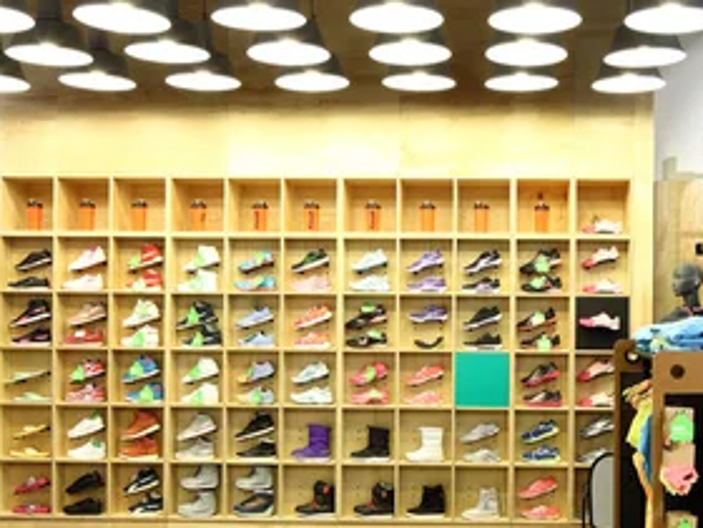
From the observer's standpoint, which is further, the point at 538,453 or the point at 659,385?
the point at 538,453

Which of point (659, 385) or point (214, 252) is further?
point (214, 252)

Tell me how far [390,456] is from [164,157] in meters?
2.60

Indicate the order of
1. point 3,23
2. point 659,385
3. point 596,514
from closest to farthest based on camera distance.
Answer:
1. point 659,385
2. point 3,23
3. point 596,514

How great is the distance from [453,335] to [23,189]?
3274 millimetres

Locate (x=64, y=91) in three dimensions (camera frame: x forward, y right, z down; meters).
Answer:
(7.14, -1.94, -1.17)

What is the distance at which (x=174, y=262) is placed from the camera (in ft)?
23.4

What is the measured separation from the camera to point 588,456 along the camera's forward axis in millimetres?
6436

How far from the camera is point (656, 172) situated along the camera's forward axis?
264 inches

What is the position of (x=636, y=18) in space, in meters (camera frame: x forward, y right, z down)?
(4.41, 1.32, -1.13)

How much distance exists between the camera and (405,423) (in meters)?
6.83

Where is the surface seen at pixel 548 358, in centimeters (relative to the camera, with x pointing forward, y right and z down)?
(670, 140, 67)

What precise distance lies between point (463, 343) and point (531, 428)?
78cm

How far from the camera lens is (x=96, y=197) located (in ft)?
24.5

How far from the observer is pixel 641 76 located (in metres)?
5.64

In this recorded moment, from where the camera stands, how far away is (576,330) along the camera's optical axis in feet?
21.2

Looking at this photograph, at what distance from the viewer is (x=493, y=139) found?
6.67 meters

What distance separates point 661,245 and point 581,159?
2.69ft

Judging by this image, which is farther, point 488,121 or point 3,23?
point 488,121

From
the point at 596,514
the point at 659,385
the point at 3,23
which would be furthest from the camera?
the point at 596,514

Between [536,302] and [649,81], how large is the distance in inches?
71.6

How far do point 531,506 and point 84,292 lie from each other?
346 cm

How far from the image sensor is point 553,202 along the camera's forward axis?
689 centimetres
